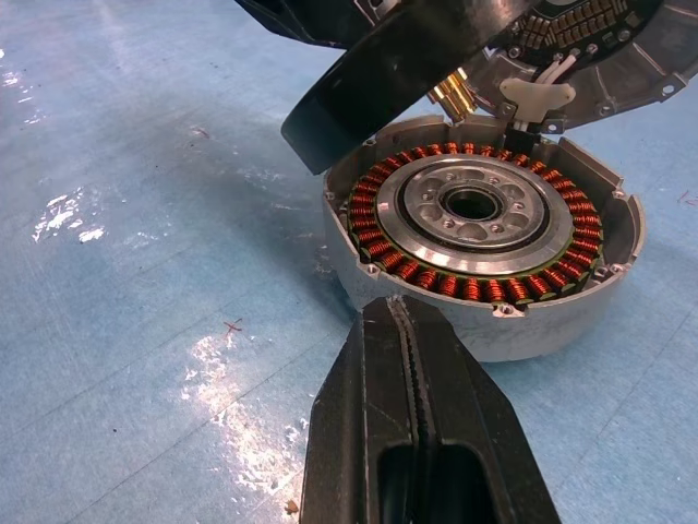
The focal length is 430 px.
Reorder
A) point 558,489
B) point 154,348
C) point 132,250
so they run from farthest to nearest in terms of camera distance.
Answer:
point 132,250, point 154,348, point 558,489

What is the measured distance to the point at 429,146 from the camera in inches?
6.62

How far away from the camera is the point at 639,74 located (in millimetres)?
128

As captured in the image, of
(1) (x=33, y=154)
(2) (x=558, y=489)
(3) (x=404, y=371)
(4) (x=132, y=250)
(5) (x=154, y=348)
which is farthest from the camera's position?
(1) (x=33, y=154)

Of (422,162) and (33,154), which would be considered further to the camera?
(33,154)

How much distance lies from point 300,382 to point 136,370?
53 mm

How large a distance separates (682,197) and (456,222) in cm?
12.9

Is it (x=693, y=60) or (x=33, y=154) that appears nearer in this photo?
(x=693, y=60)

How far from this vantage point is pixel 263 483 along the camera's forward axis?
0.113 m

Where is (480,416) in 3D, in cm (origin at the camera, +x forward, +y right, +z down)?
(6.2, 2.0, 2.2)

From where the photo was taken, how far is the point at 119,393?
13.2 centimetres

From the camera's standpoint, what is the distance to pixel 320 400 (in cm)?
7.2

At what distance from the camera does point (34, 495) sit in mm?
112

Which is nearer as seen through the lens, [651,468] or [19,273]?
[651,468]

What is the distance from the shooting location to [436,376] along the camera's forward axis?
68mm

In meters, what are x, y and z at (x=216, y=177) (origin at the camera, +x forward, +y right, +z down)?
(0.207, -0.061, -0.041)

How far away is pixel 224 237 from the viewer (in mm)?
177

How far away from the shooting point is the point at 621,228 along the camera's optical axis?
0.129 metres

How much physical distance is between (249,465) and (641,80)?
0.161 meters

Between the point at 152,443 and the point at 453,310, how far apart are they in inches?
3.59

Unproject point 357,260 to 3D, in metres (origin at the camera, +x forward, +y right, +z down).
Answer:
(0.119, 0.004, -0.001)

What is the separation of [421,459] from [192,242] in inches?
5.54

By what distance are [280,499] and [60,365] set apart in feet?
0.284
